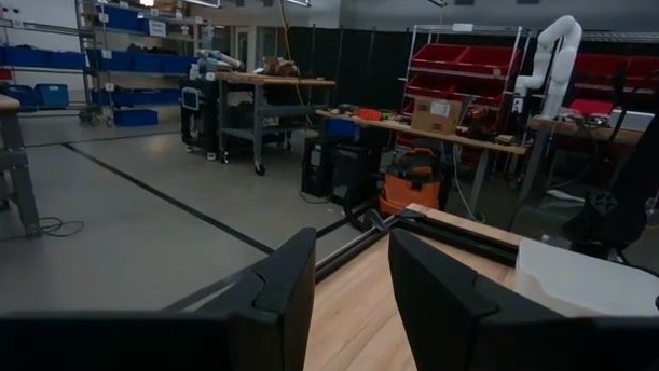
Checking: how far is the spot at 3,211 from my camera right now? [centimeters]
248.1 centimeters
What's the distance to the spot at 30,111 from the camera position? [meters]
4.855 meters
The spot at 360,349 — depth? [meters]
0.453 meters
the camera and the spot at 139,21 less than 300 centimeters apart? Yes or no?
no
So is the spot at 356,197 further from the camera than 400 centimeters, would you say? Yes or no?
no
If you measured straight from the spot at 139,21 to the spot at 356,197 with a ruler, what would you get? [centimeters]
469.8 centimeters
